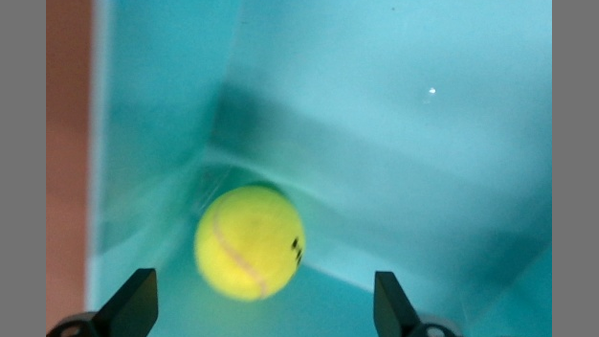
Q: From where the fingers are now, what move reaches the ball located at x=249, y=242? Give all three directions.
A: Left: 1.3 cm, up: 0.1 cm and forward: 4.0 cm.
